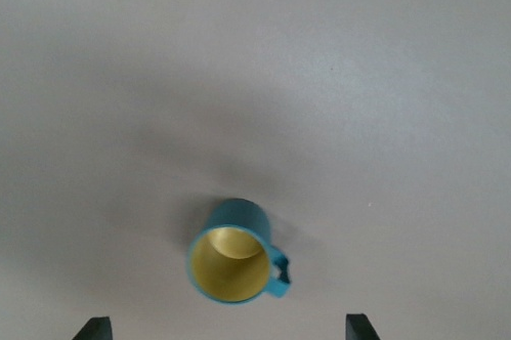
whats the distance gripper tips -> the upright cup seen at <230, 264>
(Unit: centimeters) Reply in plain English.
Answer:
From the fingertips, the distance to the upright cup seen at <230, 264> comes to 29.9 cm.
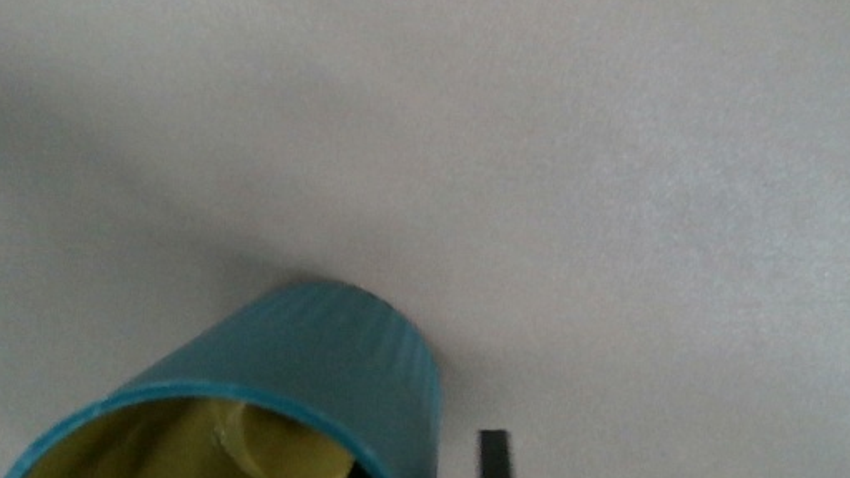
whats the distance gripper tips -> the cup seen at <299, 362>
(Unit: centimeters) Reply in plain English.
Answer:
From the fingertips, the distance to the cup seen at <299, 362> comes to 5.0 cm.
